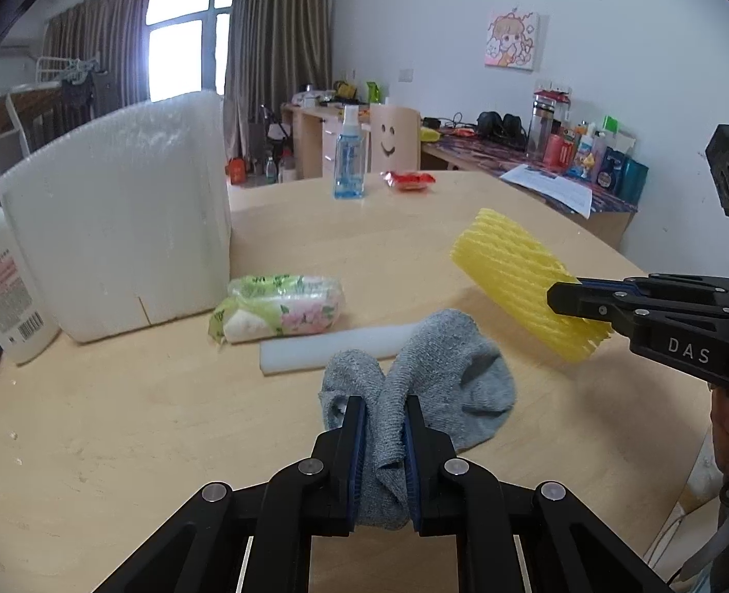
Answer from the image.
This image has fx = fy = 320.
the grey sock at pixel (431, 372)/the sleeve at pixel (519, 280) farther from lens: the sleeve
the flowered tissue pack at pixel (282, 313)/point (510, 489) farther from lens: the flowered tissue pack at pixel (282, 313)
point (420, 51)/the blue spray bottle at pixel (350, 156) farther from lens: point (420, 51)
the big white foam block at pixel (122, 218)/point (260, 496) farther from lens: the big white foam block at pixel (122, 218)
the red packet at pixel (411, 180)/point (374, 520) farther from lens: the red packet at pixel (411, 180)
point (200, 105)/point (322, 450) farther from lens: point (200, 105)
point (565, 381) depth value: 18.1cm
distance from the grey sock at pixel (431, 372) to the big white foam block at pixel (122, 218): 20.5cm
